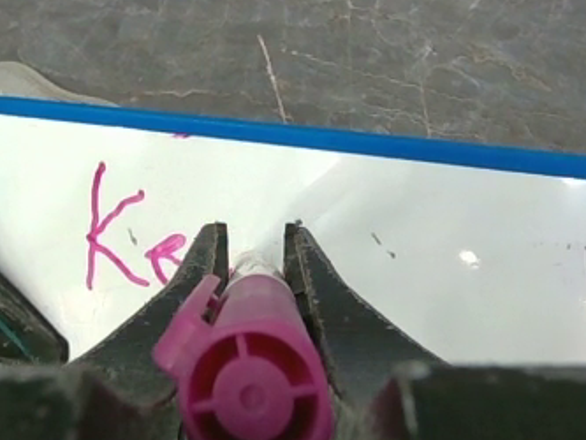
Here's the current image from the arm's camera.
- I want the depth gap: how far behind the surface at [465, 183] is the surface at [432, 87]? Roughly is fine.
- The surface at [432, 87] sits 0.18 meters further back.
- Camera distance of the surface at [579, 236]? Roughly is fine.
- I'd estimate 0.19 meters.
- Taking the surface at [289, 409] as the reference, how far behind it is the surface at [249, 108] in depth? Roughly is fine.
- Depth difference is 0.32 meters.
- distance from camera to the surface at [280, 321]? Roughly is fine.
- The surface at [280, 321] sits about 0.08 meters away.
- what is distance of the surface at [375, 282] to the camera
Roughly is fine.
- That's 0.21 meters.
